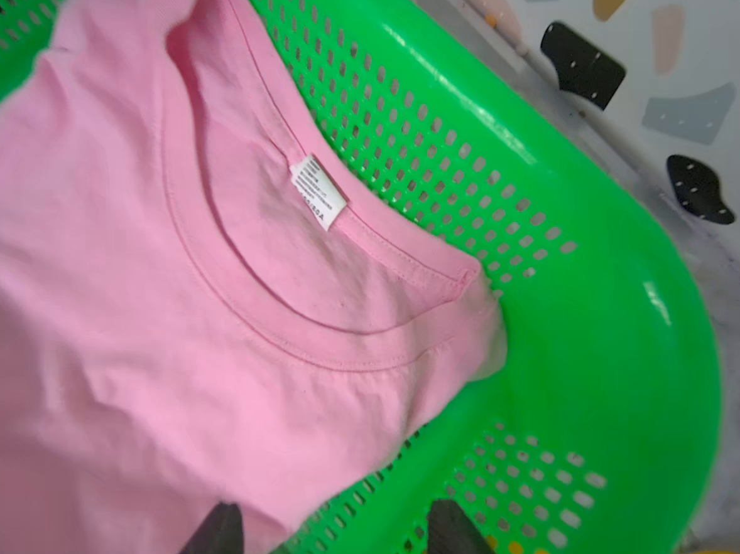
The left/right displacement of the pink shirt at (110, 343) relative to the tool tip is 11 centimetres to the left.
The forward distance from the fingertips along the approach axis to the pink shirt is 10 centimetres.
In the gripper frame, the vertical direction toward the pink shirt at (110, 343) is down.
